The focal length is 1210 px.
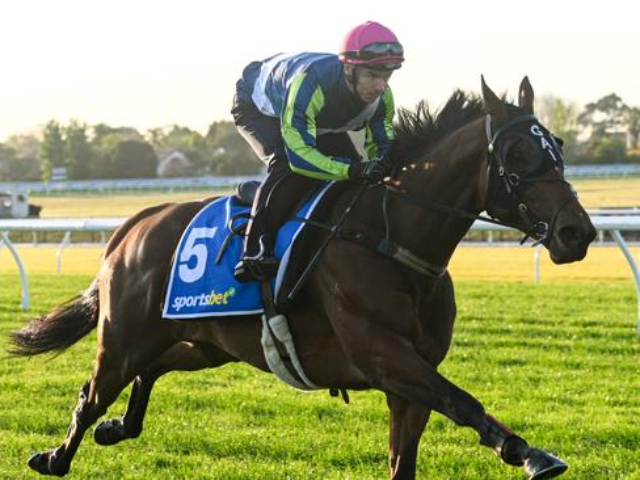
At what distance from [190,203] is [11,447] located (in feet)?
4.68

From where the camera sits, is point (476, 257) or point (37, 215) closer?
point (476, 257)

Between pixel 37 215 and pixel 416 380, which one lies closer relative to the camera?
pixel 416 380

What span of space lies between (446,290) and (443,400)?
22.0 inches

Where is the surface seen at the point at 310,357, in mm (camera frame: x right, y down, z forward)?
(-35, 422, 4360)

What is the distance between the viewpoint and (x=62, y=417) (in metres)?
6.16

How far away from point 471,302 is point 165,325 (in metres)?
7.44

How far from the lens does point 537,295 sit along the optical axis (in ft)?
41.2

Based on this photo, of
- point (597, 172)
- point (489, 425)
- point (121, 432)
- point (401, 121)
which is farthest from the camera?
point (597, 172)

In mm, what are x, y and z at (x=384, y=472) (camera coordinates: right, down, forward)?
(264, 947, 4944)

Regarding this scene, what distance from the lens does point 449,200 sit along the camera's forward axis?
4149mm

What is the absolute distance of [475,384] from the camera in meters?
7.15

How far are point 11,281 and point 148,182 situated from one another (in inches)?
1612

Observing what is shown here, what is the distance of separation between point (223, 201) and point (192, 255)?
28 centimetres

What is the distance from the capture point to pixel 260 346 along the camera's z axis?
457cm

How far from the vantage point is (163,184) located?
56.1 metres

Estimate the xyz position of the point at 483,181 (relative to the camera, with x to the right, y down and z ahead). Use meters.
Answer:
(0.54, -0.19, 4.04)

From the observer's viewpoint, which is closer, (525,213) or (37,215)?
(525,213)

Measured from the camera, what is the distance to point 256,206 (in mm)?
4491

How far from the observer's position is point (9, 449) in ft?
17.8

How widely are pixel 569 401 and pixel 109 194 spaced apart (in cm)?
5134

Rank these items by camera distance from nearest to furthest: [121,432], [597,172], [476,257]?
[121,432] < [476,257] < [597,172]

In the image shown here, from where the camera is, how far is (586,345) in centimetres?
869
